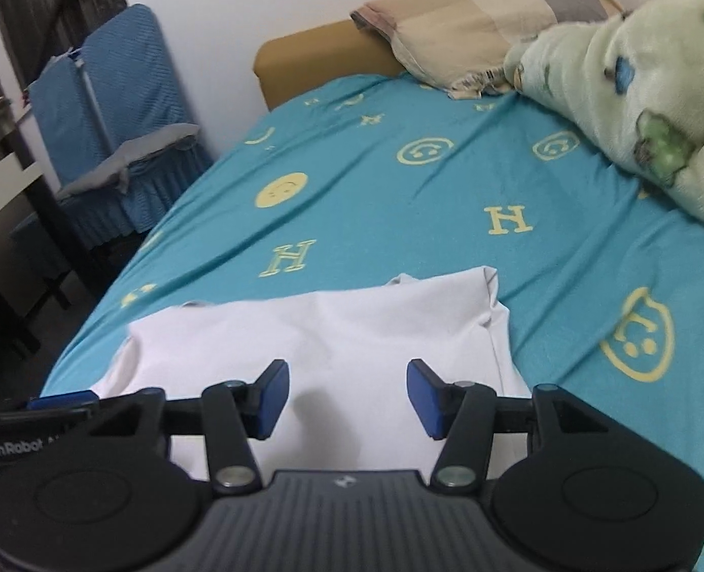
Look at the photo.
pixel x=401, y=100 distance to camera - 66.7 centimetres.
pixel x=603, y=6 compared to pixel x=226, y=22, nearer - Pixel x=603, y=6.
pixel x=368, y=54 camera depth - 84.7 centimetres.
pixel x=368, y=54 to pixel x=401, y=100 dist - 30.4 centimetres.
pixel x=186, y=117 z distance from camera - 115.0 centimetres.
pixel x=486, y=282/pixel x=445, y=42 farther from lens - Pixel x=445, y=42.
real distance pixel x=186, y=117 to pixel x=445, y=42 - 93.2 centimetres.
